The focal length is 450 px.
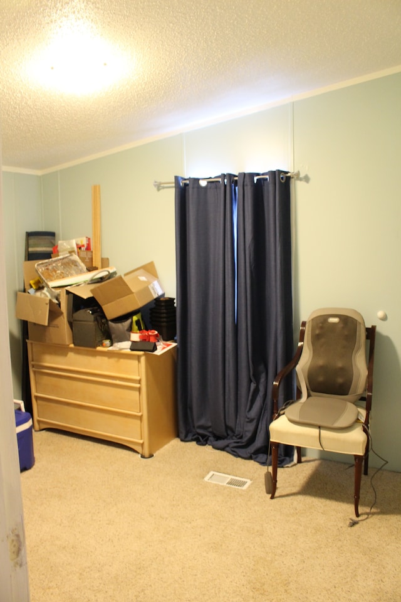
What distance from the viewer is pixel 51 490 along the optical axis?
2.81 metres

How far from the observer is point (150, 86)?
2658mm

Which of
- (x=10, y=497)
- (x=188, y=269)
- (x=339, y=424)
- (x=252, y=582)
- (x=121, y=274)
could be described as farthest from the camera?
(x=121, y=274)

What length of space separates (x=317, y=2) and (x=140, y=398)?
256 centimetres

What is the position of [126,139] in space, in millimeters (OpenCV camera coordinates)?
(-611, -1338, 3699)

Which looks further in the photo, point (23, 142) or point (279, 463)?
point (23, 142)

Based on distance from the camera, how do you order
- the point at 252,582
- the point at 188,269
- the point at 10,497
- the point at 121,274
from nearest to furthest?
the point at 10,497, the point at 252,582, the point at 188,269, the point at 121,274

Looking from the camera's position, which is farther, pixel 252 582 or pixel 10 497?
pixel 252 582

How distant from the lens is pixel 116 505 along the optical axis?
8.59ft

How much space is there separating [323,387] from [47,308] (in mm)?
2140

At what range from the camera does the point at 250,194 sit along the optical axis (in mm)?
3021

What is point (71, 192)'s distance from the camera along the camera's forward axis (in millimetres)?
4289

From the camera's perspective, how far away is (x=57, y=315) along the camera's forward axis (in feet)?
11.6

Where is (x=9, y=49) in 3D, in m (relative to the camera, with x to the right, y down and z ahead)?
(-0.92, -1.20, 2.13)

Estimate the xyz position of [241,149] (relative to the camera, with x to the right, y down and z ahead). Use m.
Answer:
(0.30, -1.10, 3.24)

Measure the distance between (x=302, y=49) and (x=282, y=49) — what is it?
0.11 meters

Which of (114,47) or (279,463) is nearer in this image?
(114,47)

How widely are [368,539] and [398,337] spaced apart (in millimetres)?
1168

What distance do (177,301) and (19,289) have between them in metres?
1.82

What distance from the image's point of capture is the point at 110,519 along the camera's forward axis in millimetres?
2477

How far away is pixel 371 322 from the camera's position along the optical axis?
2832mm

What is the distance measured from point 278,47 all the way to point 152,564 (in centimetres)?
259

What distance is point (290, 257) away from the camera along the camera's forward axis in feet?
10.0
